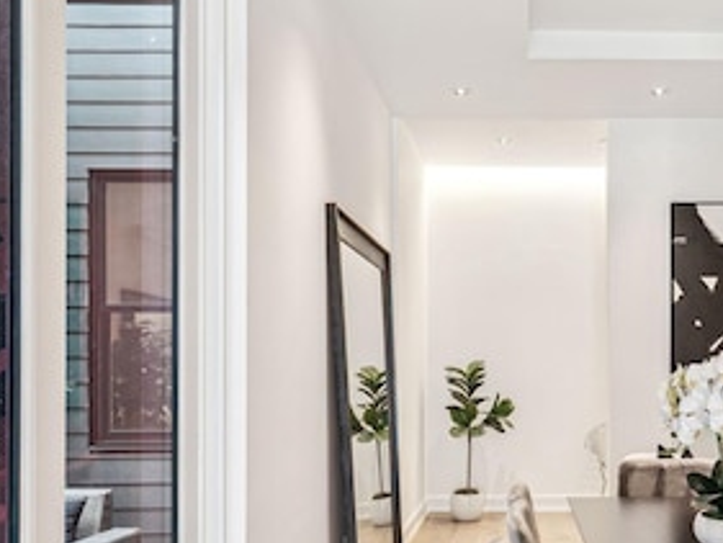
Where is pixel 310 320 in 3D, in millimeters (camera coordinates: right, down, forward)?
(-190, 198, 3633)

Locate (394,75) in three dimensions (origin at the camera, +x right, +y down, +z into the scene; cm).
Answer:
(21, -109, 526)

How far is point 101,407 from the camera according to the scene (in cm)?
228

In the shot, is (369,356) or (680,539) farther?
(369,356)

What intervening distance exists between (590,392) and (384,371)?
282cm

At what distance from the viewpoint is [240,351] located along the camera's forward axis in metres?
2.80

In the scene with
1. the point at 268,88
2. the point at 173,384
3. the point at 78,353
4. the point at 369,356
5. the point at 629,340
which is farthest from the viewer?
the point at 629,340

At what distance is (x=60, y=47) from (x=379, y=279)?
3.39 meters

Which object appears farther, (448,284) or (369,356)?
(448,284)

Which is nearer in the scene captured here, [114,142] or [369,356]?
[114,142]

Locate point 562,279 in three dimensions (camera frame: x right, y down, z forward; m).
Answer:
(1.67, 0.06, 7.36)

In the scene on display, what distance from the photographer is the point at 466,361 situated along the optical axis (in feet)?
24.4

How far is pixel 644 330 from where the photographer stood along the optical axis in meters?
5.64

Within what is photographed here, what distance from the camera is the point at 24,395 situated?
1.77 meters

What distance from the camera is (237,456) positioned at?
2766 mm

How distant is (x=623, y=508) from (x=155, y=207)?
186cm

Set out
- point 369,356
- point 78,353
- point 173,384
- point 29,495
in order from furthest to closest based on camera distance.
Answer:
point 369,356, point 173,384, point 78,353, point 29,495

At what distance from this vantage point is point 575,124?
19.8 ft

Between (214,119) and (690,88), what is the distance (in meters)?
3.33

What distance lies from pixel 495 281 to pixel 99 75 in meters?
5.41

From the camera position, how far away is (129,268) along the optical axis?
8.07 ft

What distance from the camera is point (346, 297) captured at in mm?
4251

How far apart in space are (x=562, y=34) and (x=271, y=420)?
9.36ft
